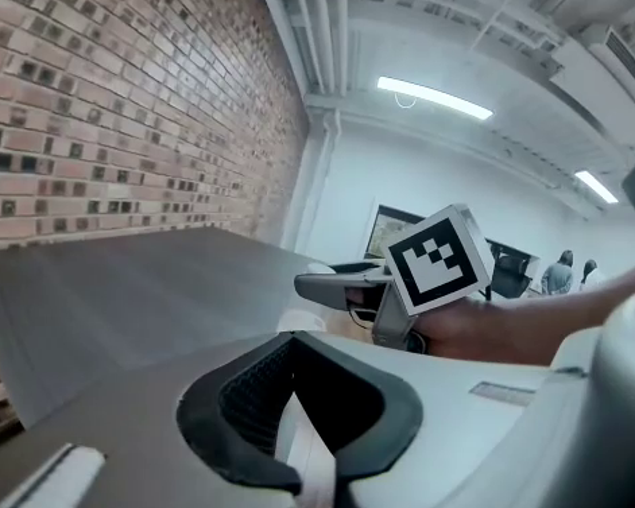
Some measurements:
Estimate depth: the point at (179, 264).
About 57.5 centimeters.

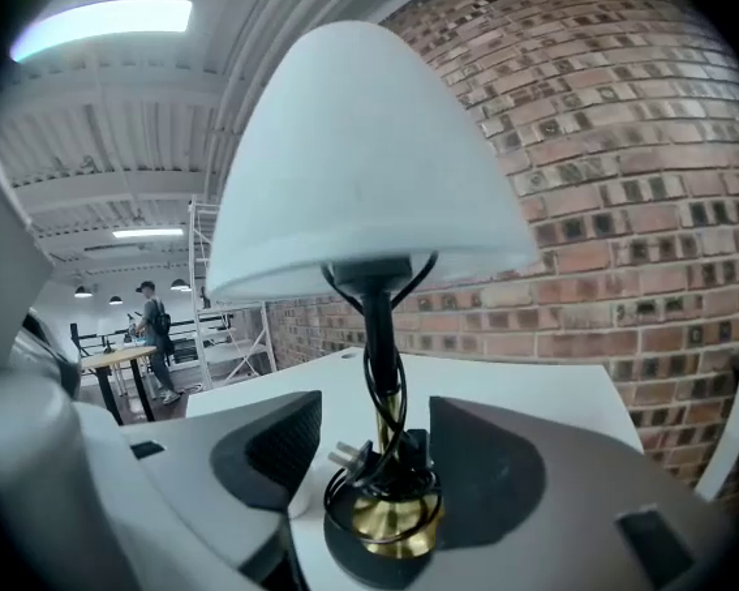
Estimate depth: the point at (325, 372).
About 55.1 centimeters.

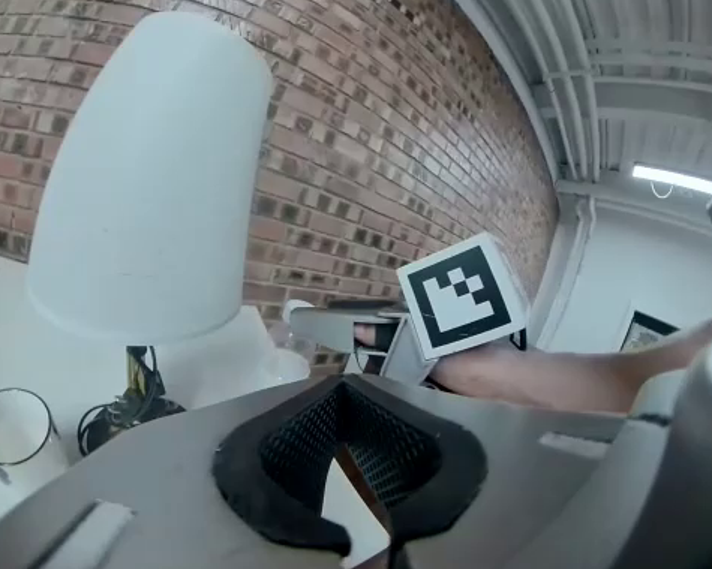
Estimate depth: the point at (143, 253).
About 7.8 centimeters.

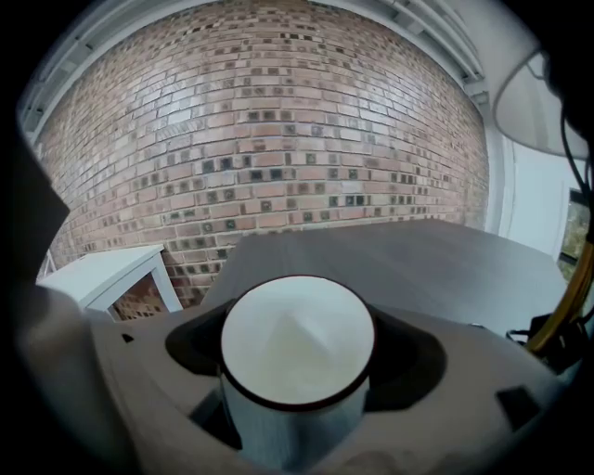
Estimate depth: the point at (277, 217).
About 56.2 centimeters.

